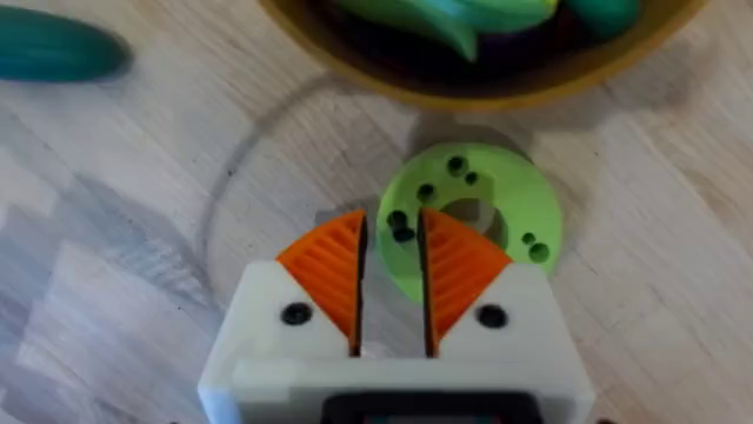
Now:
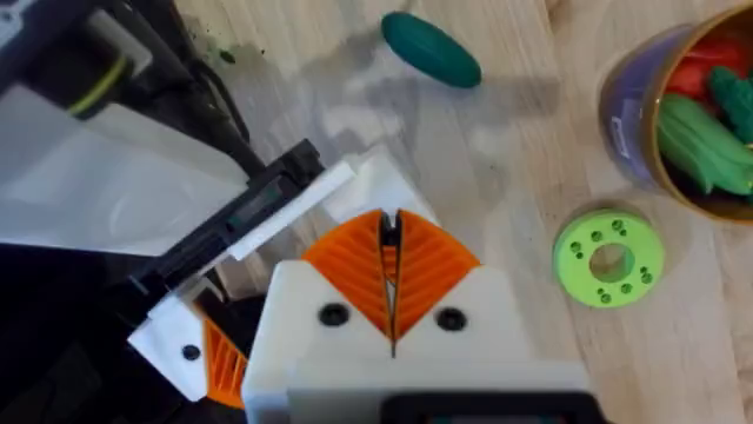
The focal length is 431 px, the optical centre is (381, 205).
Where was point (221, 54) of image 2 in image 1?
out of view
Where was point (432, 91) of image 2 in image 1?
[80, 100]
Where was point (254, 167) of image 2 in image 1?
out of view
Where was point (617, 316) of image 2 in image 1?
hidden
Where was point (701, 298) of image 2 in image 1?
[674, 232]
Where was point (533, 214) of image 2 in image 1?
[330, 215]
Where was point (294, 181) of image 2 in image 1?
moved
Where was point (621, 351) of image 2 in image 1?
[587, 364]
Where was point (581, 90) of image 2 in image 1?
out of view
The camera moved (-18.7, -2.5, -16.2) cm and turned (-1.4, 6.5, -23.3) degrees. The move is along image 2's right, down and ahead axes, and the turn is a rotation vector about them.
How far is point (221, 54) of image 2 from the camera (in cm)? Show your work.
In image 1: out of view, so can't triangulate
Depth by eye ≈ 37.0 cm
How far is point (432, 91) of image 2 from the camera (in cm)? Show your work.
In image 1: (80, 100)
Lens distortion: small
Corrected for the turn = (80, 100) rotated by (1.4, -6.5, 23.3) degrees = (76, -52)
Disparity in x = 76 - 432 = -356 px
Pixels from centre = 76 - 381 = -305 px
Depth = (focal length · move right - pixels from centre · move ahead) / disparity = (431 · (-18.7) - (-305) · (-16.2)) / (-356) = (-8059.7 - 4941) / (-356) = -13000.7 / (-356) = 36.5 cm
